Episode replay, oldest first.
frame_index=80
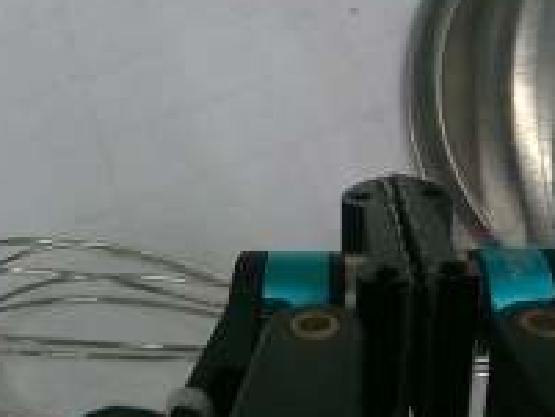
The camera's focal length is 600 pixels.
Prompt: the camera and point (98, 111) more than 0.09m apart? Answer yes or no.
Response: Yes.

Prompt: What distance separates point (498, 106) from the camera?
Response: Around 0.150m.

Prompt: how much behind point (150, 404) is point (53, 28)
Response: Around 0.026m.

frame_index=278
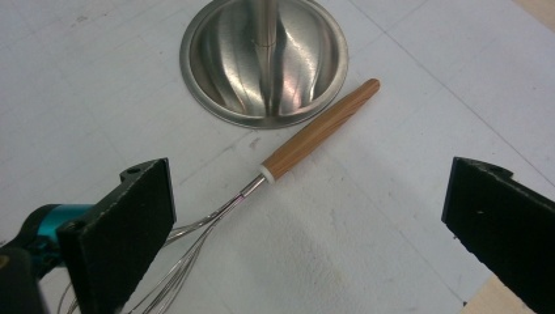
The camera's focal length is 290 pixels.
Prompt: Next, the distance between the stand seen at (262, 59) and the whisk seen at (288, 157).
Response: Around 0.096m.

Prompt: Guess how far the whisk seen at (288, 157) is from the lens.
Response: Around 0.202m.

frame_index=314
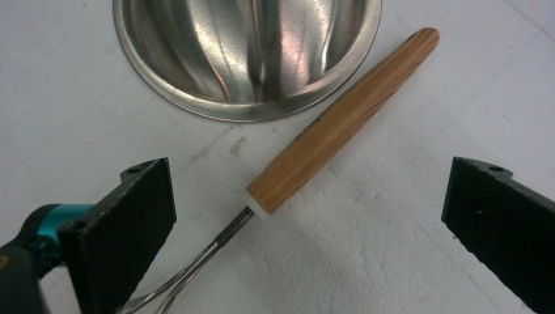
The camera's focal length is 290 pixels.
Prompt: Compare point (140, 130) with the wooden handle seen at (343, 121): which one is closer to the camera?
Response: The wooden handle seen at (343, 121).

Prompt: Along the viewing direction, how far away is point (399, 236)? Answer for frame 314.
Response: Around 0.140m.

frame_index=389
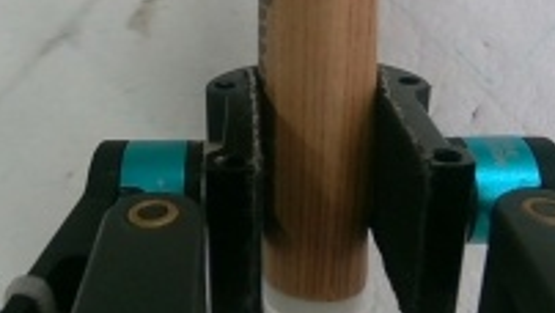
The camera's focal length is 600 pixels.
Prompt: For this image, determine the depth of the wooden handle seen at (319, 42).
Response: Around 0.086m.

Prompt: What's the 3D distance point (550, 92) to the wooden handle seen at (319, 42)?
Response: Around 0.067m.

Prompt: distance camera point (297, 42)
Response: Around 0.087m.

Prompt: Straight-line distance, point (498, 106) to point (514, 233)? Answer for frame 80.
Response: Around 0.033m.

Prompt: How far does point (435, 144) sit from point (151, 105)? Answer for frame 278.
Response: Around 0.236m.

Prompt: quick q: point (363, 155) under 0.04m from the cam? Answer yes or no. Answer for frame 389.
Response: No.

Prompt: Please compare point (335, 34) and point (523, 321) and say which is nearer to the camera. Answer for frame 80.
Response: Point (523, 321).

